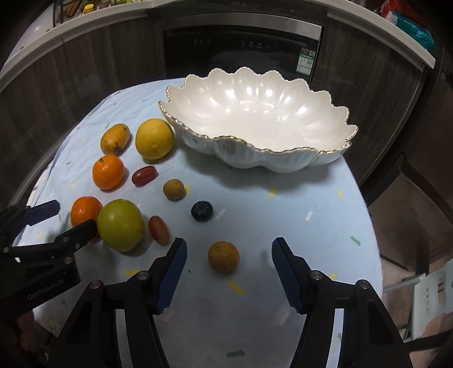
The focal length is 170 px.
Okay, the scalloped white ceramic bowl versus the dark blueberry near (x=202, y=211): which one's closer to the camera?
The dark blueberry.
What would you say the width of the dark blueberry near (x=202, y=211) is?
Approx. 22 mm.
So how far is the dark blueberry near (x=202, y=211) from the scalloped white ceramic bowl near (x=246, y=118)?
Approx. 192 mm.
